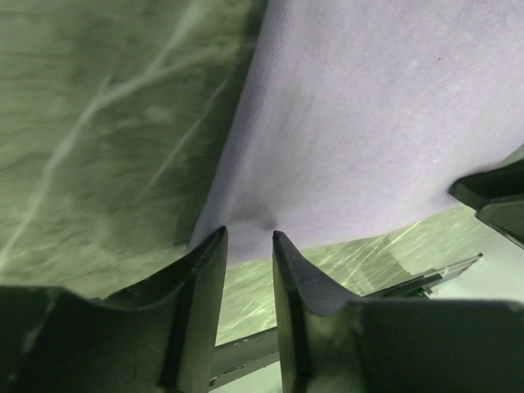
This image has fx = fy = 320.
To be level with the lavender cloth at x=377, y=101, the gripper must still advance 4.5 cm.
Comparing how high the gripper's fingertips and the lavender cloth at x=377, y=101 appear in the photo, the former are lower.
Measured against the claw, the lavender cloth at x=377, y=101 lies right.
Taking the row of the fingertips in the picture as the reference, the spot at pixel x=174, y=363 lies below it.
